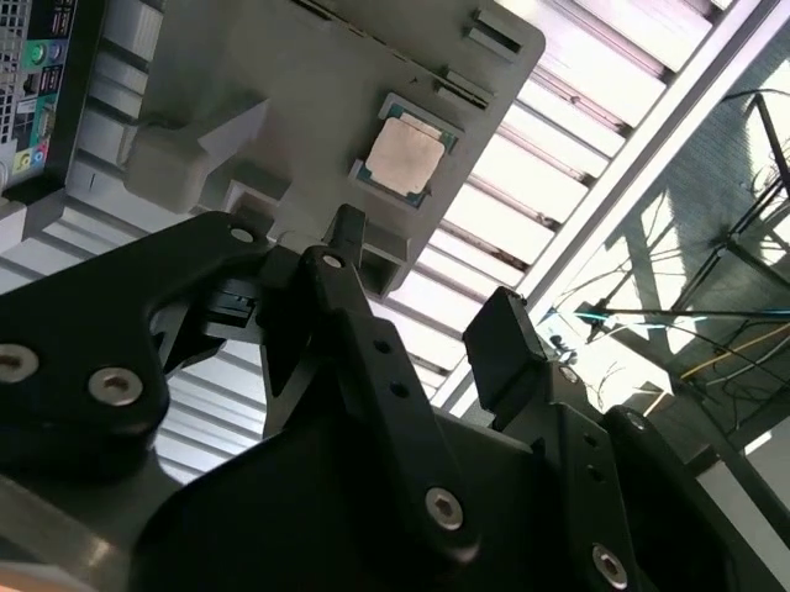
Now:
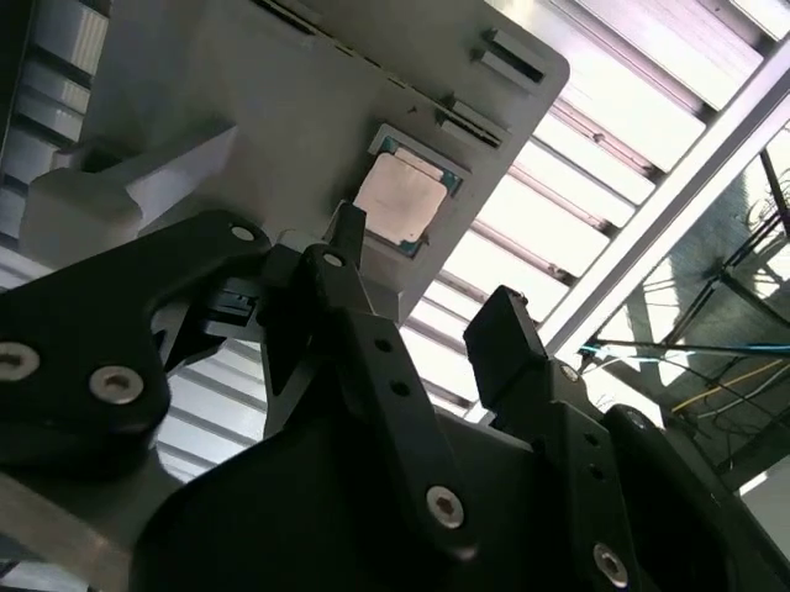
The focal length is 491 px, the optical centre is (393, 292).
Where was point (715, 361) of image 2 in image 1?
[724, 328]
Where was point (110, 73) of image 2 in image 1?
[164, 60]
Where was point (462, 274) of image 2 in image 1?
[461, 223]
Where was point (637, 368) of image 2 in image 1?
[645, 335]
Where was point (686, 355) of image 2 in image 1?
[695, 321]
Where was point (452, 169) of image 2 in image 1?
[448, 129]
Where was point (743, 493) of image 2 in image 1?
[749, 453]
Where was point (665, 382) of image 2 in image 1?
[674, 350]
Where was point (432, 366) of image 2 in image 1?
[438, 307]
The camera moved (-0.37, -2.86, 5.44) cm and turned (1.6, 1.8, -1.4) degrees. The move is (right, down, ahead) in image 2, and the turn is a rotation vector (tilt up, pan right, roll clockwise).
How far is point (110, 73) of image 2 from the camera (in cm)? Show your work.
In image 1: (164, 60)
Lens distortion: small
Without the rotation = (164, 60) rotated by (-1.6, -1.8, 1.4) degrees = (154, 68)
Disparity in x = 154 − 110 = 44 px
Pixels from centre = 154 − 393 = -239 px
Depth = (focal length × move right − pixels from centre × move ahead) / disparity = (491 × (-0.37) − (-239) × 5.44) / 44 = (-181.67 − (-1300.16)) / 44 = 1118.49 / 44 = 25.4 cm
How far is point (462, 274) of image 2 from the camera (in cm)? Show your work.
In image 1: (461, 223)
Lens distortion: small
Without the rotation = (461, 223) rotated by (-1.6, -1.8, 1.4) degrees = (447, 239)
Disparity in y = 239 − 274 = -35 px
Pixels from centre = 239 − 292 = -53 px
Depth = (focal length × move down − pixels from centre × move ahead) / disparity = (491 × (-2.86) − (-53) × 5.44) / (-35) = (-1404.26 − (-288.32)) / (-35) = -1115.94 / (-35) = 31.9 cm
